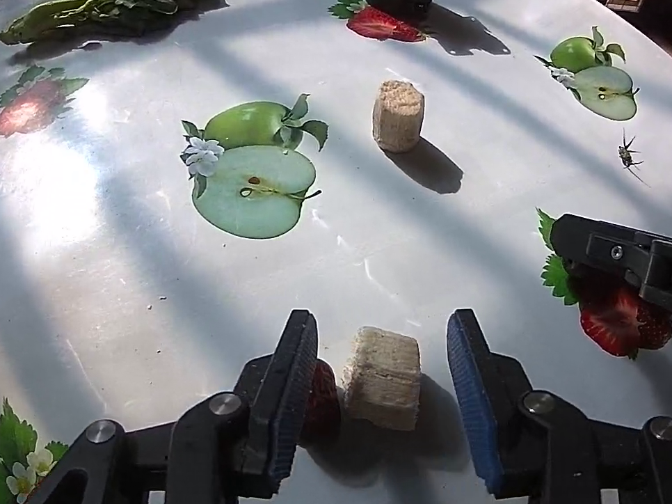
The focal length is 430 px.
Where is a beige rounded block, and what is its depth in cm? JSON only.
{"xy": [398, 108], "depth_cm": 20.1}
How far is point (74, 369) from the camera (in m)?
0.127
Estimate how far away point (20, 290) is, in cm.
13.8
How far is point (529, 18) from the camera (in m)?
0.348
